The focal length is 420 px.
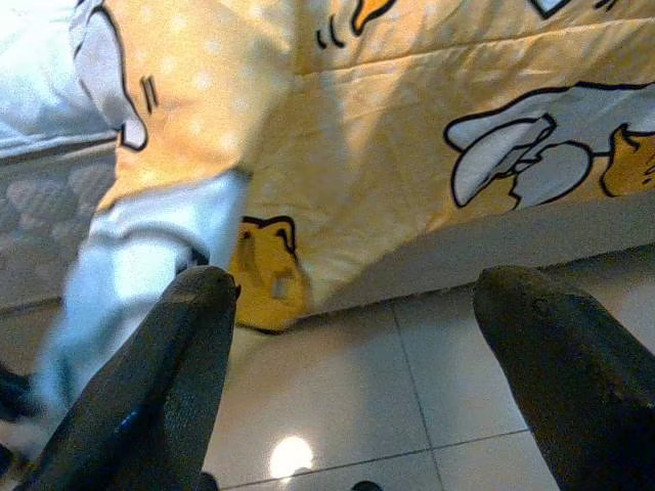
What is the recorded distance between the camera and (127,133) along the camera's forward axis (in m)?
0.281

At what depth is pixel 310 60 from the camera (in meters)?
0.328

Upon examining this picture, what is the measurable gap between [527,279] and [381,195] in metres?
0.324

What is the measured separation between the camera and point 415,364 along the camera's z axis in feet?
2.321

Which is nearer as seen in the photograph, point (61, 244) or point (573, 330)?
point (573, 330)

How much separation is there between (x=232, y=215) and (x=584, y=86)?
13.91 inches

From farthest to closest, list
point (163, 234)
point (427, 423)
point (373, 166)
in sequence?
1. point (427, 423)
2. point (373, 166)
3. point (163, 234)

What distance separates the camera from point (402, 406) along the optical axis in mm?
676

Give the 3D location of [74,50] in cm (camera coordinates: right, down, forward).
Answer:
(-20.0, -15.2, 32.7)

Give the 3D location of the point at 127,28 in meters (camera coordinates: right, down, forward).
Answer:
(-0.131, -0.141, 0.272)

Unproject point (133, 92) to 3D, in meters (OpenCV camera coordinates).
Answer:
(-0.125, -0.097, 0.267)

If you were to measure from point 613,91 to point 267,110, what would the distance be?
34.2 cm

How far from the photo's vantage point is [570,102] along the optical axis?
0.393 m

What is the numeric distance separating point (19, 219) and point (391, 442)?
1.917ft

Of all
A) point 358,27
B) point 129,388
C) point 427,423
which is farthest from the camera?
point 427,423

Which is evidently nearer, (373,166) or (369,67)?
(369,67)

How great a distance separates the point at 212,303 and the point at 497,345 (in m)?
0.063

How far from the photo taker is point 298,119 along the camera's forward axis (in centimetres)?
34.4

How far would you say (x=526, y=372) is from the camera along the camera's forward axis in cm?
8.3

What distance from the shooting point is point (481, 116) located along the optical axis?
0.379 m

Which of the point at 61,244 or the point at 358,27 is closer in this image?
the point at 358,27

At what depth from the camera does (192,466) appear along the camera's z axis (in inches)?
2.82

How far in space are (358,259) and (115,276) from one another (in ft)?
0.923
